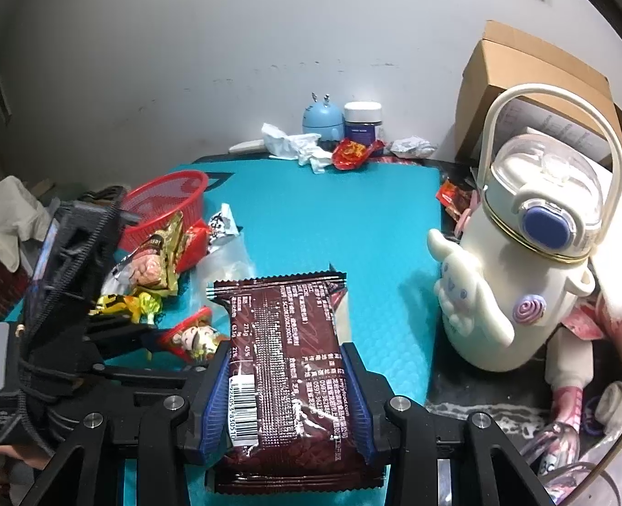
<question>Who's farther from the camera here, the jar at column 362, row 118 or the spot at pixel column 335, row 421?</question>
<answer>the jar at column 362, row 118</answer>
<question>What's the range from the camera to the cartoon dog at column 459, row 292? A rough figure will do.</question>
<answer>0.15 m</answer>
<question>Which of these is closer to the viewer: the red wrapper at column 352, row 153 or the dark maroon packet at column 289, row 374?</question>
<answer>the dark maroon packet</answer>
<question>What's farther from the viewpoint: the spot at pixel column 235, row 469 or the blue figurine at column 323, row 116?</question>
<answer>the blue figurine at column 323, row 116</answer>
<question>What depth would a depth sensor at the camera report for the spot at pixel column 154, row 202? A rough figure will do.</question>
<answer>0.42 m</answer>
<question>Tell me the distance from the camera to the spot at pixel column 232, row 146. A rough figure will do.</question>
<answer>0.65 m</answer>
<question>Please tell me the depth of the spot at pixel column 391, row 198 as seen from the camera. A rough figure will do.</question>
<answer>0.36 m</answer>
<question>Compute the depth of the spot at pixel column 103, row 318 in camera coordinates. A rough figure will do.</question>
<answer>0.17 m</answer>
